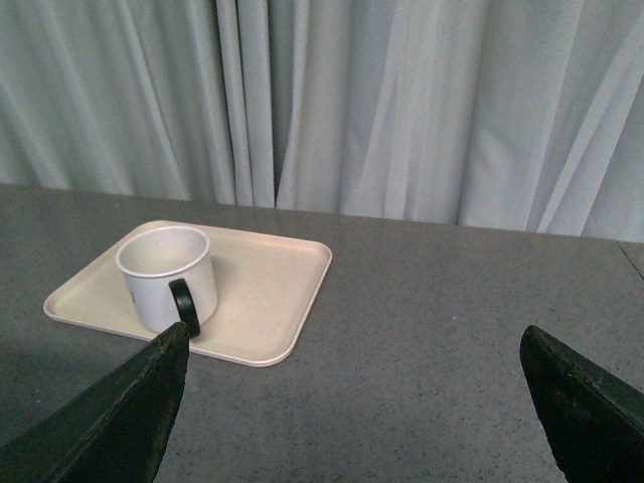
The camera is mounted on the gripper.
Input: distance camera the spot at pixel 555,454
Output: 86 mm
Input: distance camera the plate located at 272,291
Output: 497 mm
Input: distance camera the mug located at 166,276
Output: 386 mm
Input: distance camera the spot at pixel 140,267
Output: 437 mm
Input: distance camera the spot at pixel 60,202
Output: 724 mm
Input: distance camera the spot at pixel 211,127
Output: 619 mm
